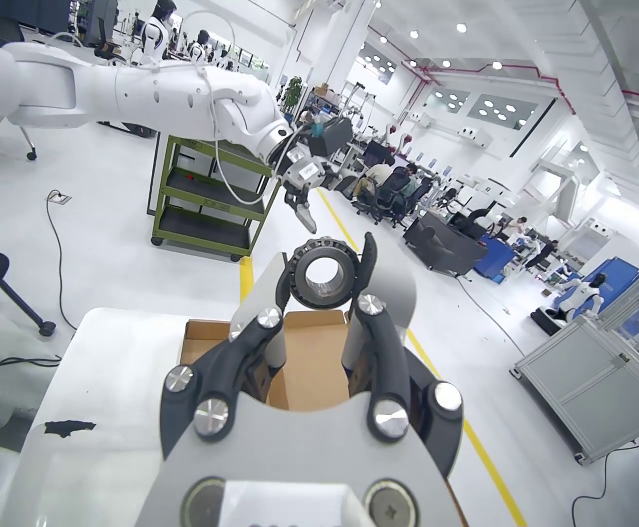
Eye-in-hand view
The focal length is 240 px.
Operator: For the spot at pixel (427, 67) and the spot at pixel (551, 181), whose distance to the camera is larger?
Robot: The spot at pixel (427, 67)
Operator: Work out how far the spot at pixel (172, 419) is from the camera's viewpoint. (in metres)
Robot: About 0.06 m
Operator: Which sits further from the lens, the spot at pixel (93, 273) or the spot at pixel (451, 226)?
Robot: The spot at pixel (451, 226)
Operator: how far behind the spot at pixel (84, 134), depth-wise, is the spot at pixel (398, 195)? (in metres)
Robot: About 1.36 m
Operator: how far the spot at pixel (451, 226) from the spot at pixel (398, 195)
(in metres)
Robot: About 0.84 m
